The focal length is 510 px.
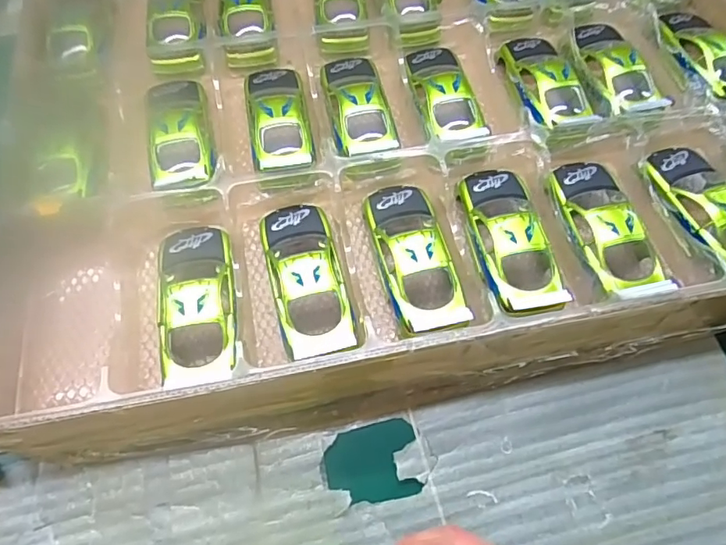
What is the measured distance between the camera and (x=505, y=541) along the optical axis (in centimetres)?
31.2

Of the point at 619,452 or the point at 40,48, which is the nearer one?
the point at 619,452

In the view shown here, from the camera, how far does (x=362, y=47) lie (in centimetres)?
47.9

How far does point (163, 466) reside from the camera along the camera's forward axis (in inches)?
12.97

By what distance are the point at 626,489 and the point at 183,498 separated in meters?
0.282

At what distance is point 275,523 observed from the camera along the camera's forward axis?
1.034 ft

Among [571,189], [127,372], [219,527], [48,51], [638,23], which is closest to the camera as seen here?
[219,527]

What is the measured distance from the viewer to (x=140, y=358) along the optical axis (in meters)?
0.354

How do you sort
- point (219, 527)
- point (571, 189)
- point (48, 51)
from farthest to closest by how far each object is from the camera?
point (48, 51), point (571, 189), point (219, 527)

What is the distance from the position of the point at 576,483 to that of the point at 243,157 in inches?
13.92

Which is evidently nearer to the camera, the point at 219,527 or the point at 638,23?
the point at 219,527

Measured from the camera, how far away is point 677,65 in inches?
18.43

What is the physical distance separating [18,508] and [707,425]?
0.449m

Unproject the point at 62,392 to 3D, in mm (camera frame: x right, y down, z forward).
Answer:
(-199, 79, 338)

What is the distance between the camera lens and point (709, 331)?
367 millimetres

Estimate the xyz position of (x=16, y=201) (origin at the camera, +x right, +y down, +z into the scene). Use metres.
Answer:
(-0.241, -0.050, 0.354)

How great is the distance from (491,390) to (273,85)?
12.38 inches

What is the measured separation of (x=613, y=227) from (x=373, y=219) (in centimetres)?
17.2

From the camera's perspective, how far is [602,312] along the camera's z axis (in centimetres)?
32.5

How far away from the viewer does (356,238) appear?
0.402 meters

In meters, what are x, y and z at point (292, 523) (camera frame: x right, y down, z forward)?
(-0.044, 0.155, 0.316)

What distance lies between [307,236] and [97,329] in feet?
0.531

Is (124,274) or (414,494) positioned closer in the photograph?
(414,494)
